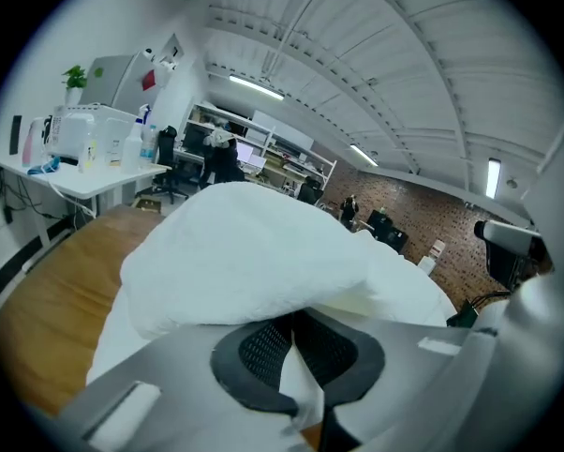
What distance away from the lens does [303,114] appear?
307.7cm

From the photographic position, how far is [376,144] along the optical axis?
3.139 metres

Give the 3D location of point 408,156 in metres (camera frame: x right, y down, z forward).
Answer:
(3.142, -1.775, 2.582)

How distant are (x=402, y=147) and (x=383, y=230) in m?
2.024

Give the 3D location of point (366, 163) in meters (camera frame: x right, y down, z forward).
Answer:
(3.090, -2.315, 4.479)

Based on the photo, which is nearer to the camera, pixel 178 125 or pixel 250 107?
pixel 178 125

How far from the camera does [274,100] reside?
3035mm

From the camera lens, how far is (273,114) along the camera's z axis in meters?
3.267

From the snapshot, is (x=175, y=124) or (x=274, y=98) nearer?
(x=175, y=124)

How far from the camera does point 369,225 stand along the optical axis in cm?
359.4

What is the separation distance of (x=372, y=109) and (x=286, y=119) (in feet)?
7.457

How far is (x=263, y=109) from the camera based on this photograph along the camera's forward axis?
3.142m

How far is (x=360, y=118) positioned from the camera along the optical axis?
2.452m

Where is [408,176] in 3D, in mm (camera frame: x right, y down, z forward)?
(3583, -1439, 3101)

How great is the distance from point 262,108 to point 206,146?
103.84 inches

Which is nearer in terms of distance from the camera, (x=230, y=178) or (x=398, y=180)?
(x=230, y=178)

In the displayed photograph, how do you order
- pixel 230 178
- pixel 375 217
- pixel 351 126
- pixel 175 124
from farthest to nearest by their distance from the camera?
pixel 375 217 > pixel 351 126 > pixel 175 124 > pixel 230 178

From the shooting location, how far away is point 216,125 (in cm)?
296.4

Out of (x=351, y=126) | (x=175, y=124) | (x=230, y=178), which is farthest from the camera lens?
(x=351, y=126)

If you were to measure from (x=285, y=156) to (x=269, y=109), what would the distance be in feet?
4.808

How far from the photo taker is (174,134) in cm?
176.2

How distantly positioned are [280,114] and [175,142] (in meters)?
2.688

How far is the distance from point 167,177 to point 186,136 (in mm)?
1368
